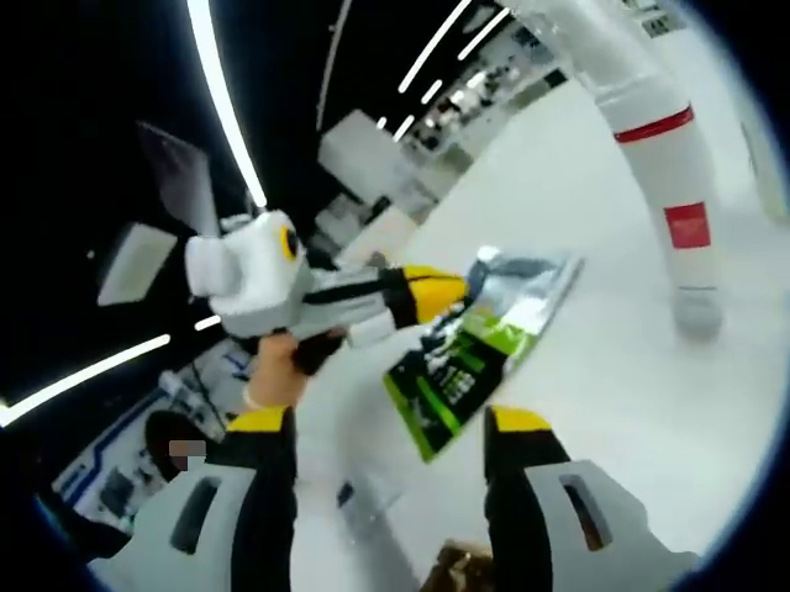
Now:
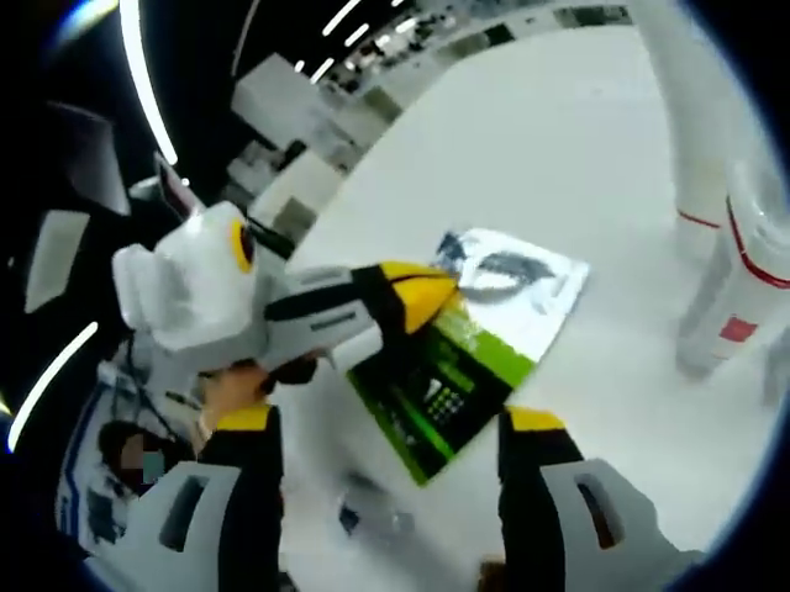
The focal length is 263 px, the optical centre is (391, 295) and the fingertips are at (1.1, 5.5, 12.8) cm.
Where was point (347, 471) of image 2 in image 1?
[363, 455]
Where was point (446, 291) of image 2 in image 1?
[461, 292]
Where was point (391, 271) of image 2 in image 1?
[410, 273]
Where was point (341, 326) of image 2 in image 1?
[361, 309]
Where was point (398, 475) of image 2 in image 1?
[408, 454]
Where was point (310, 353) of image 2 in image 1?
[334, 329]
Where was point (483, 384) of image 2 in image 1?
[491, 363]
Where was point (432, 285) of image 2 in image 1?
[446, 285]
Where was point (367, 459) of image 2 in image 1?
[382, 441]
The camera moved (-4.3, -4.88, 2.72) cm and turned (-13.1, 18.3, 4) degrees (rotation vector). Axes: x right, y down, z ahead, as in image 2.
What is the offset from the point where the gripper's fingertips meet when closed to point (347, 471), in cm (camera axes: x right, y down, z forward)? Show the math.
In image 1: (363, 455)
Lens distortion: too large to triangulate
Depth by eye ≈ 16.6 cm
Right of the camera ≈ -3.4 cm
Down from the camera ≈ 13.5 cm
Offset = (right, down, depth) - fingertips = (-3.4, 13.5, 16.6) - (1.1, 5.5, 12.8) = (-4.5, 8.0, 3.8) cm
Between the fingers? no
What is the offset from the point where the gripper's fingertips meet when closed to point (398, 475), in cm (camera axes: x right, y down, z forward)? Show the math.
In image 1: (408, 454)
Lens distortion: too large to triangulate
Depth by eye ≈ 14.2 cm
Right of the camera ≈ 0.4 cm
Down from the camera ≈ 11.7 cm
Offset = (right, down, depth) - fingertips = (0.4, 11.7, 14.2) - (1.1, 5.5, 12.8) = (-0.7, 6.2, 1.4) cm
Between the fingers? no
